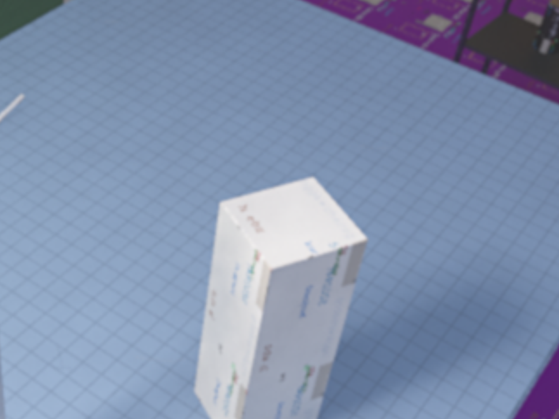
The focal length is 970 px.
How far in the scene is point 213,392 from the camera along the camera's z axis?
74.5cm

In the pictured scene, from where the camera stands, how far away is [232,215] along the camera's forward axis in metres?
0.640

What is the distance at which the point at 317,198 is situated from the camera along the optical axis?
66.5 centimetres

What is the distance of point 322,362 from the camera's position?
0.716 m

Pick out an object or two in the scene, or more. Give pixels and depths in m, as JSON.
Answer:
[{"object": "box", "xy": [276, 310], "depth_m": 0.641}]

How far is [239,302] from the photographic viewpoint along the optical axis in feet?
2.169

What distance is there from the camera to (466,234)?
977mm
